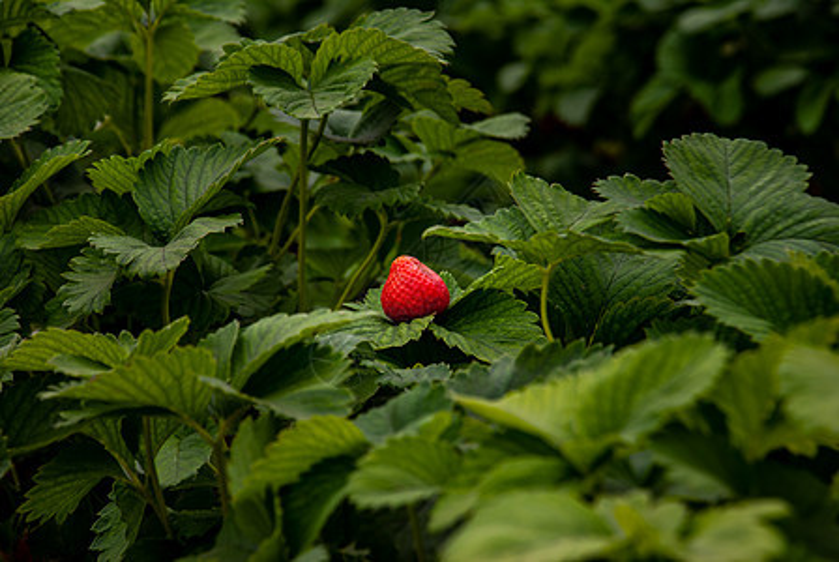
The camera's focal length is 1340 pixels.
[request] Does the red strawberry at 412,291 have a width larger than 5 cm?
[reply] nope
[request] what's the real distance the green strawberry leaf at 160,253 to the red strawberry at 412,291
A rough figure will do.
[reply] 12 cm
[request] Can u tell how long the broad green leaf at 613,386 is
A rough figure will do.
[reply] 9 cm
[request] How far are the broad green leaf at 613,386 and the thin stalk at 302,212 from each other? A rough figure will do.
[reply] 27 cm
